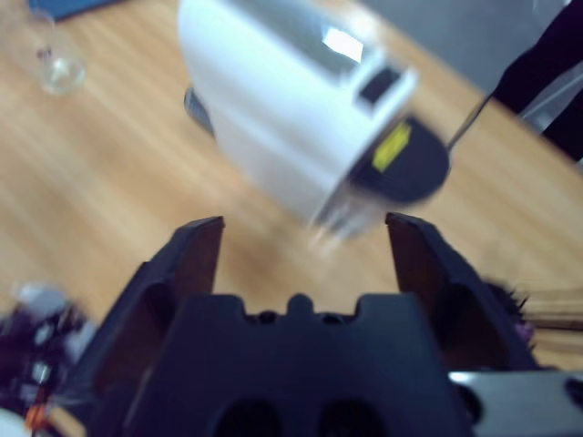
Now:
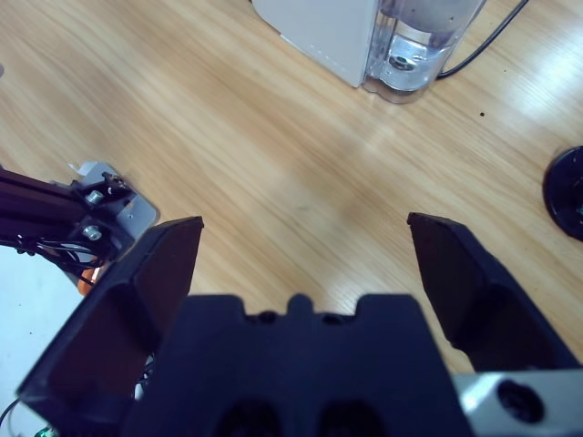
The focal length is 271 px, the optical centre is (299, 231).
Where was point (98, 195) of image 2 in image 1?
[48, 333]
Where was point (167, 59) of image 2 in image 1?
[129, 181]
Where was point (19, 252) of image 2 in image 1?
out of view
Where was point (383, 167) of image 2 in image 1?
[329, 294]
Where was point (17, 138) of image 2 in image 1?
out of view
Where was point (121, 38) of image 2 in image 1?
[79, 153]
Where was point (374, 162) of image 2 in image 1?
[322, 290]
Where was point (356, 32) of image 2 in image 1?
[310, 204]
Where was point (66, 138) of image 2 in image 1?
[8, 255]
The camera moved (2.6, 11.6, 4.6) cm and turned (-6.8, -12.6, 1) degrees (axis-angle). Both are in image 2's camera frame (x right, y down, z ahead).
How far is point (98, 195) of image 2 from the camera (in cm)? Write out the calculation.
Same point in image 1: (48, 333)
Lens distortion: small
Corrected for the turn = (48, 333) rotated by (6.8, 12.6, -1) degrees = (148, 289)
Parallax in y = 289 - 195 = 94 px
Pixels from centre = 289 - 231 = 58 px
Depth = (focal length × move down - pixels from centre × move ahead) / parallax = (271 × 11.6 - 58 × 4.6) / 94 = (3143.6 - 266.8) / 94 = 2876.8 / 94 = 30.6 cm
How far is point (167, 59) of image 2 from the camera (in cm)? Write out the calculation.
Same point in image 1: (129, 181)
Lens distortion: small
Corrected for the turn = (129, 181) rotated by (6.8, 12.6, -1) degrees = (199, 156)
Parallax in y = 156 - 59 = 97 px
Pixels from centre = 156 - 231 = -75 px
Depth = (focal length × move down - pixels from centre × move ahead) / parallax = (271 × 11.6 - (-75) × 4.6) / 97 = (3143.6 - (-345)) / 97 = 3488.6 / 97 = 36.0 cm
